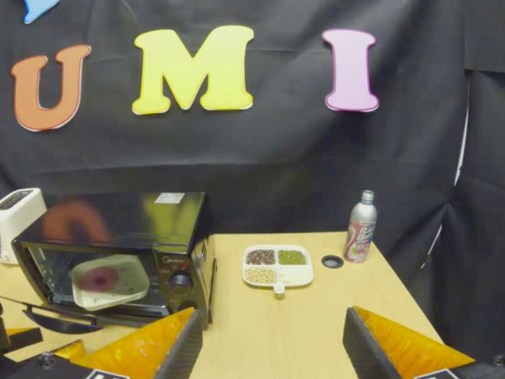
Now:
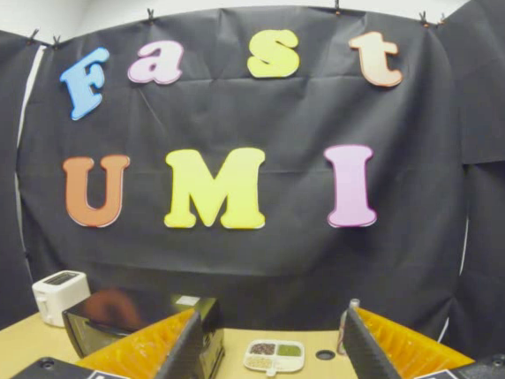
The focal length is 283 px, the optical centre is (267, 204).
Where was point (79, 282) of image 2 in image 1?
[32, 200]
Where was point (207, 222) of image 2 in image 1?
[184, 104]
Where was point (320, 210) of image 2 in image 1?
[316, 91]
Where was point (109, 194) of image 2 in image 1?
[66, 89]
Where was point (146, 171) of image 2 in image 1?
[111, 57]
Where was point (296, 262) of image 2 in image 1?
[288, 153]
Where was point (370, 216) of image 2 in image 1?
[372, 102]
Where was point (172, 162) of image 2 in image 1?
[143, 44]
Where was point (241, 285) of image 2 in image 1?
[224, 182]
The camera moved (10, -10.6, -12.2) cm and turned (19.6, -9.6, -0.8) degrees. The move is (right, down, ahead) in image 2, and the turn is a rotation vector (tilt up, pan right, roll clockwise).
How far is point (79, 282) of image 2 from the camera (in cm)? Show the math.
In image 1: (32, 200)
Lens distortion: too large to triangulate
Depth: about 76.3 cm
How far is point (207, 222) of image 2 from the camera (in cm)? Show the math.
In image 1: (184, 104)
Lens distortion: too large to triangulate
Depth: about 92.9 cm
